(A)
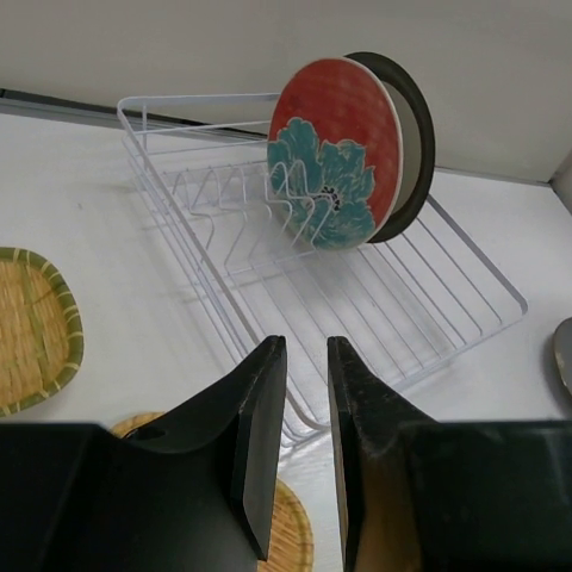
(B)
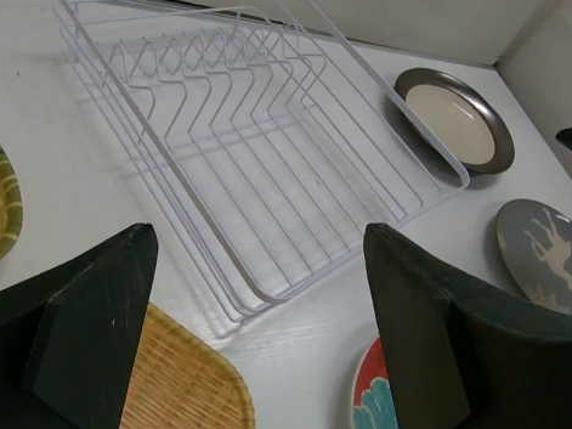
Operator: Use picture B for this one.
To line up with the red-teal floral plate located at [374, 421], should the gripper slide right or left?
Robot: right
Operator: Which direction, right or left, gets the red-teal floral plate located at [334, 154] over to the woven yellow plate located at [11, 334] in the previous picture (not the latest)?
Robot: left
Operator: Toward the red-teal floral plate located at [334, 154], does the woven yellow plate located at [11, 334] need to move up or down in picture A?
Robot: up
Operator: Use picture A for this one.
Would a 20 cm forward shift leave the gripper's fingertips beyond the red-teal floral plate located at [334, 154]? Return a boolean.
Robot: false
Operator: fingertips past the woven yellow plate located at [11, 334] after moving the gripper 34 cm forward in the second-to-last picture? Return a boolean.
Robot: true
